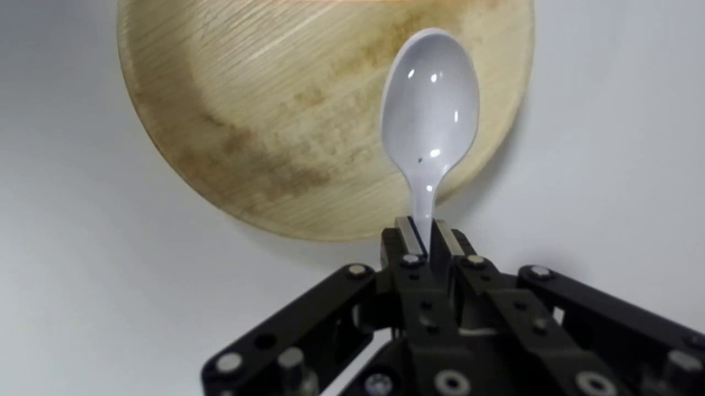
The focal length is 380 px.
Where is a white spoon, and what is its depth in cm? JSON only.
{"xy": [431, 121], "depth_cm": 16.4}
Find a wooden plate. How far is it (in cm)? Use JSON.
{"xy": [242, 181], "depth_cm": 24.5}
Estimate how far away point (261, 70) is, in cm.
24.9
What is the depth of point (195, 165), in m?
0.230
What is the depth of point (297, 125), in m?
0.258
